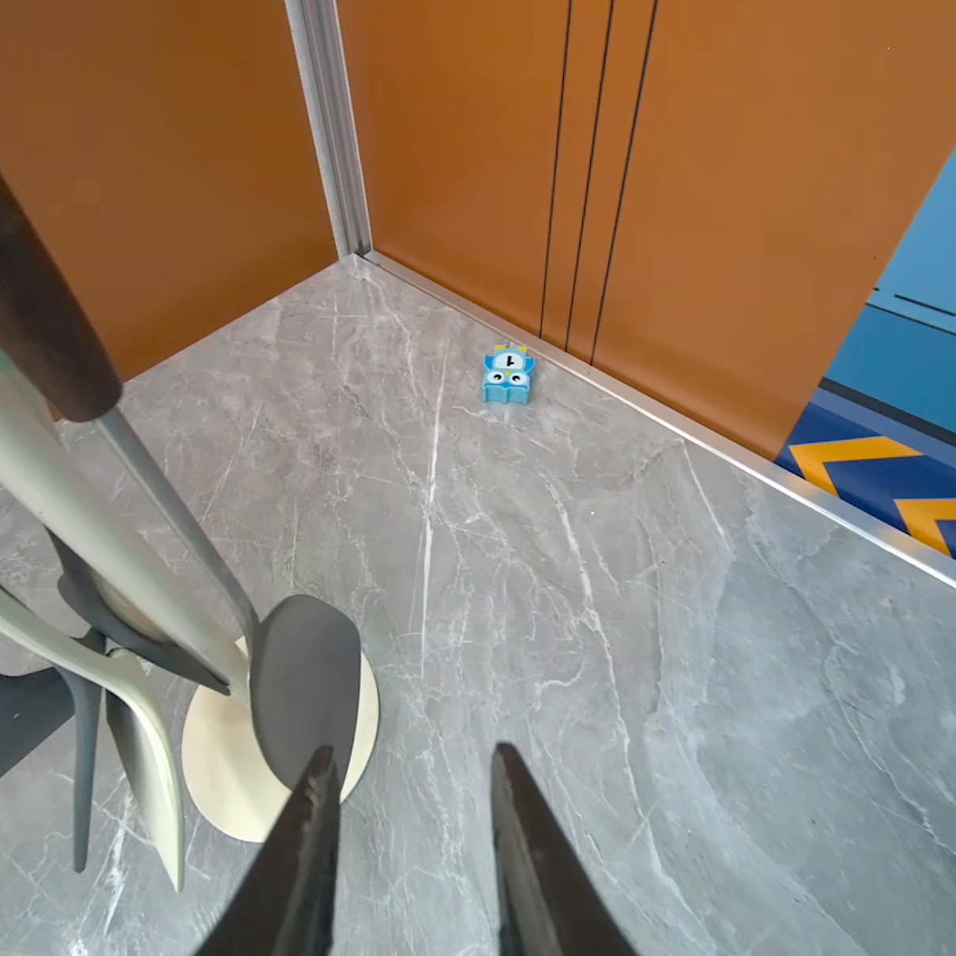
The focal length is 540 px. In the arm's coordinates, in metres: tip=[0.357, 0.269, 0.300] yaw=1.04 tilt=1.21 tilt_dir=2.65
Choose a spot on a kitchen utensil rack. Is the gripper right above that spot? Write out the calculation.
Kitchen utensil rack: at (218, 770)
Where the gripper would land: (462, 926)
Gap right in the image ~ -0.162 m
Gap up in the image ~ 0.076 m
Image right, in the arm's axes = (cos(yaw), sin(yaw)) = (cos(1.04), sin(1.04)) = (0.506, 0.862)
Image up, in the arm's axes = (-sin(yaw), cos(yaw)) = (-0.862, 0.506)
Move = gap right * image right + gap up * image up = -0.162 * (0.506, 0.862) + 0.076 * (-0.862, 0.506) = (-0.147, -0.101) m
Target = tip + move = (0.357, 0.269) + (-0.147, -0.101) = (0.210, 0.168) m
Distance to move = sqrt((-0.147)**2 + (-0.101)**2) = 0.178 m
Lined up (within 0.02 m)? 0.178 >= 0.02, so no
